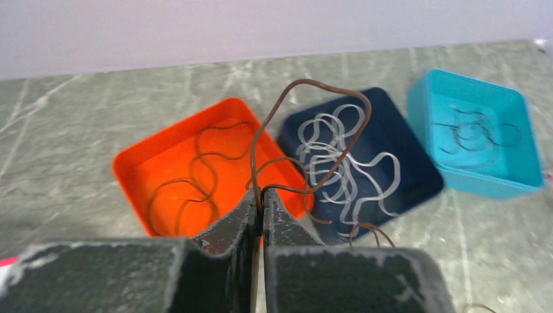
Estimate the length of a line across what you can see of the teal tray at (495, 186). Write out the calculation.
Physical size ~ 20.8 cm
Edge pixels: (458, 74), (488, 196)
Size in pixels = sqrt((488 - 458)**2 + (196 - 74)**2) = 126 px
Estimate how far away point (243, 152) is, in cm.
41.2
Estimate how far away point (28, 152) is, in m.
0.367
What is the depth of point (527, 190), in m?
0.411
